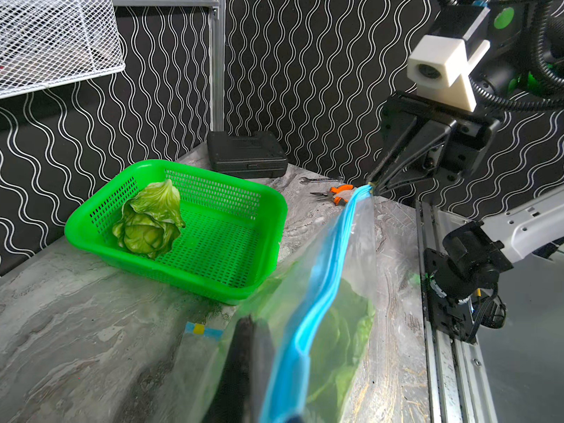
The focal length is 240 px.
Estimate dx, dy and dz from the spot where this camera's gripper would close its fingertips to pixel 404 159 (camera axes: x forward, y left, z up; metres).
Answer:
(0.151, -0.130, 0.095)

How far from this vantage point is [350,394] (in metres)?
0.381

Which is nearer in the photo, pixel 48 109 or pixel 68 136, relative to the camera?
pixel 48 109

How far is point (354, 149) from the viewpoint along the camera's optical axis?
75.8cm

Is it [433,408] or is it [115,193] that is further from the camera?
[115,193]

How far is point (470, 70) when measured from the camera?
208 millimetres

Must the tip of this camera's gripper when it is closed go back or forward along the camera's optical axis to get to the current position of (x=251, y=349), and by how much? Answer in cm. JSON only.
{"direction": "back", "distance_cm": 1.8}

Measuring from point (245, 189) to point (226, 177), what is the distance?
0.051 meters

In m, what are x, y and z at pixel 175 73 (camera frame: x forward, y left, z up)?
(0.627, 0.306, 0.369)

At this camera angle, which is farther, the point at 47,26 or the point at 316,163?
the point at 316,163

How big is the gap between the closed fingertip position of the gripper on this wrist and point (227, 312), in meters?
0.362

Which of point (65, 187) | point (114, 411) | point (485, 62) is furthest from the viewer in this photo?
point (65, 187)

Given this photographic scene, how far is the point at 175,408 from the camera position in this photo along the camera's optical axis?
320 millimetres

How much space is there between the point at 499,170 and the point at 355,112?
1.244 feet

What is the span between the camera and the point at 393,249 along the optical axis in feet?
2.033

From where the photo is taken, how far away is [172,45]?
58.7 cm

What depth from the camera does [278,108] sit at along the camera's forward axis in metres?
0.788

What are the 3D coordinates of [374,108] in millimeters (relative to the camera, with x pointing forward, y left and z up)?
(674, -251, 269)

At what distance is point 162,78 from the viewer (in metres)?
0.591

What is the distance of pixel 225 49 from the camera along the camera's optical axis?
74.8 centimetres

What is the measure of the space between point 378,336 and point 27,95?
0.716 metres

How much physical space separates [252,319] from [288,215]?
0.547 meters

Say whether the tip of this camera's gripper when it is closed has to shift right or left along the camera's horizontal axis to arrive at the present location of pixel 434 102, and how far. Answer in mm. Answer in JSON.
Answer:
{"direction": "right", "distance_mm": 165}

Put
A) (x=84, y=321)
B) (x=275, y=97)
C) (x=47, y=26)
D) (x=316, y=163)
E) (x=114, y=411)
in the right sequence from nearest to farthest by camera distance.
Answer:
(x=47, y=26)
(x=114, y=411)
(x=84, y=321)
(x=275, y=97)
(x=316, y=163)

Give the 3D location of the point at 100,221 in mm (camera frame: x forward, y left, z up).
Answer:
(425, 354, -19)

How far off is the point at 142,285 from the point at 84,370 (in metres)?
0.136

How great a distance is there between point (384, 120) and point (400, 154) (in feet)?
0.216
